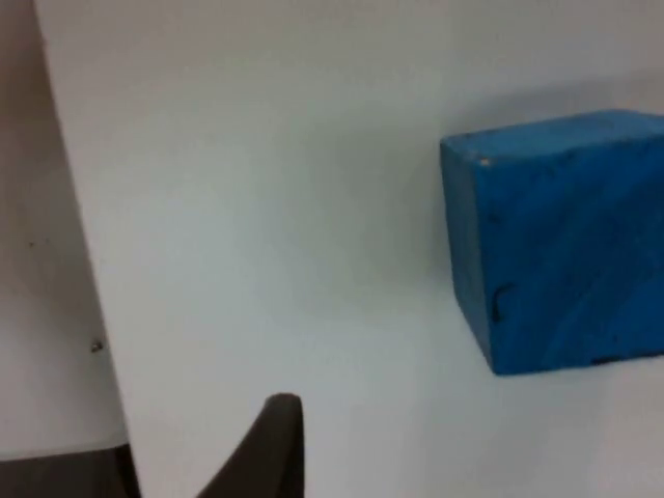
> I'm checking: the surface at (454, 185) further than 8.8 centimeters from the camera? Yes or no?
yes
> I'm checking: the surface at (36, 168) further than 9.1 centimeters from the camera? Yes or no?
yes
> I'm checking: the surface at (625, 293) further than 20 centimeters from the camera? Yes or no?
no
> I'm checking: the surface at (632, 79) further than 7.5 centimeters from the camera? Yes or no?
yes
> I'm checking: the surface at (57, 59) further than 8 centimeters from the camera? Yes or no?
yes
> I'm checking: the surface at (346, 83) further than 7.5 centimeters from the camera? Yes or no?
yes
